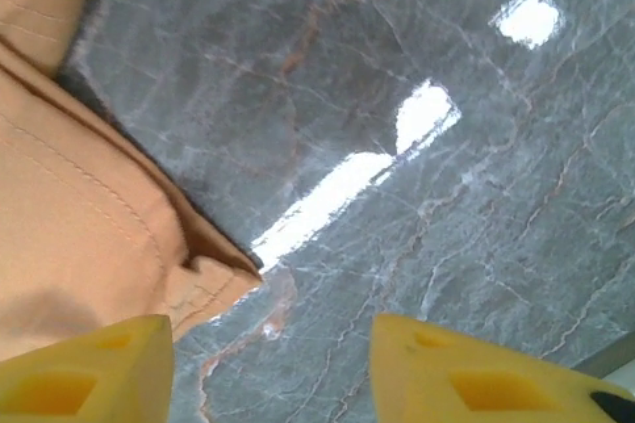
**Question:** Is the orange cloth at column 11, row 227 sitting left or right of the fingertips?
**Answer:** Left

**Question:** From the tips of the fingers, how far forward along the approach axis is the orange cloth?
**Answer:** 50 mm

